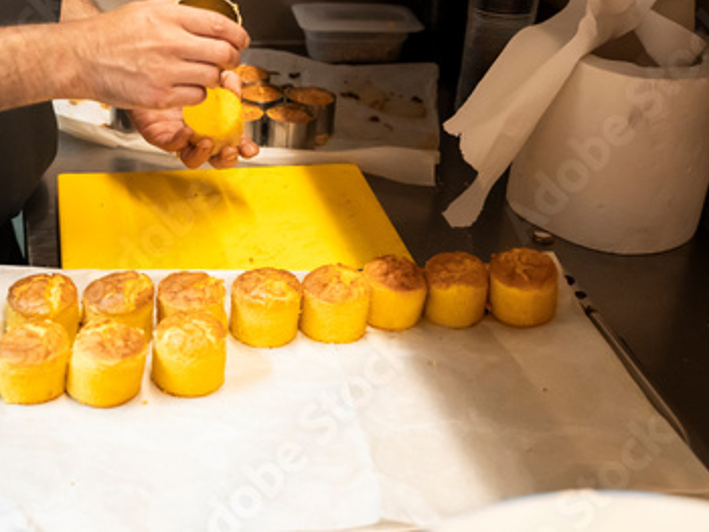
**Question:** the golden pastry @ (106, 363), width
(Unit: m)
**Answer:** 0.06

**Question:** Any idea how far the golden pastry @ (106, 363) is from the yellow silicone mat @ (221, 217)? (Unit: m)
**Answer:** 0.37

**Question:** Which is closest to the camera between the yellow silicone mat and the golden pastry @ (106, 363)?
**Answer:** golden pastry

